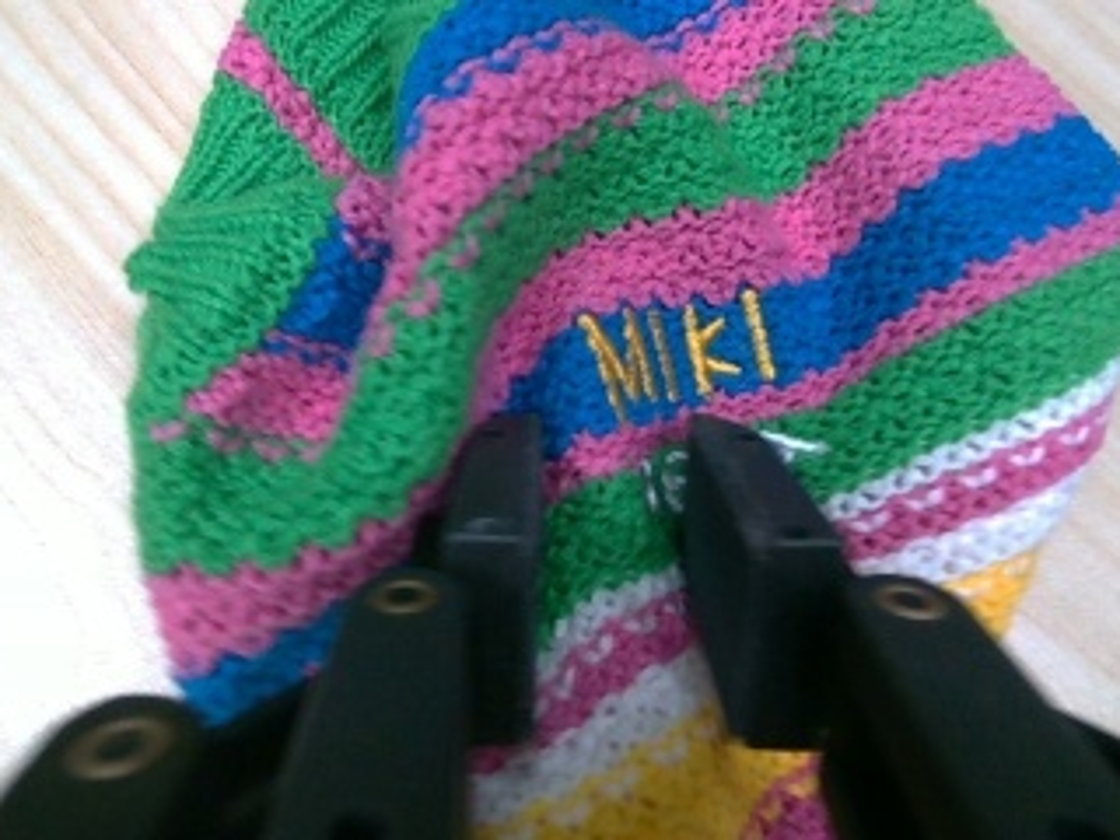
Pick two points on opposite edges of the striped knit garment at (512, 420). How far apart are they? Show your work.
Actual size ≈ 11.7 cm
Opposite edges: (131, 420), (1104, 420)
Size in pixels = 1104 - 131 = 973 px
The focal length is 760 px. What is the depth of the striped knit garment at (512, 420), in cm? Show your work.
Distance from the camera = focal length × actual size / size in pixels = 760 × 11.7 / 973 = 9.1 cm
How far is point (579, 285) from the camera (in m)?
0.10
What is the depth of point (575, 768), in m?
0.09
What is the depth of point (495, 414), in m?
0.09
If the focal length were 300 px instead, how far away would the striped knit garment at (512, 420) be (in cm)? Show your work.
Distance from the camera = focal length × actual size / size in pixels = 300 × 11.7 / 973 = 3.6 cm
